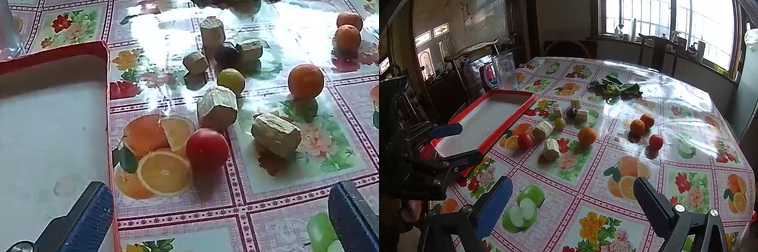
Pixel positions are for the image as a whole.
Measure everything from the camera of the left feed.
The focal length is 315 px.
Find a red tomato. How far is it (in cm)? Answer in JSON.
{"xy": [206, 148], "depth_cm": 23.1}
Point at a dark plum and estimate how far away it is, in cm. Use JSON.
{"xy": [227, 54], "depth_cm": 33.2}
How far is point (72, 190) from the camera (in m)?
0.223
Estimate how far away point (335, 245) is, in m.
0.190
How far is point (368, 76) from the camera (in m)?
0.332
